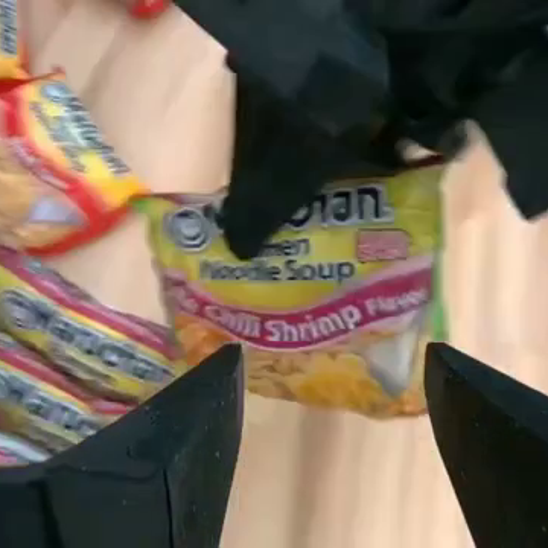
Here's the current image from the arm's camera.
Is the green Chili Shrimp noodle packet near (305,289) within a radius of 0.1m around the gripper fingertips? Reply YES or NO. YES
